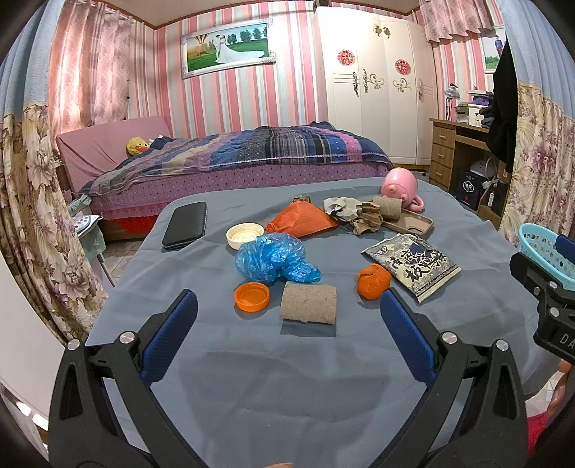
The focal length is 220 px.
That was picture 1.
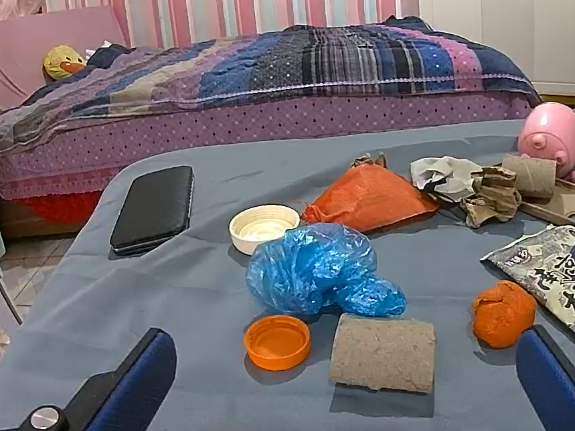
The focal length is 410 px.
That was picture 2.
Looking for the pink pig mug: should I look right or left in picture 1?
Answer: right
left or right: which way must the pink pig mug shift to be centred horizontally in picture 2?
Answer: left
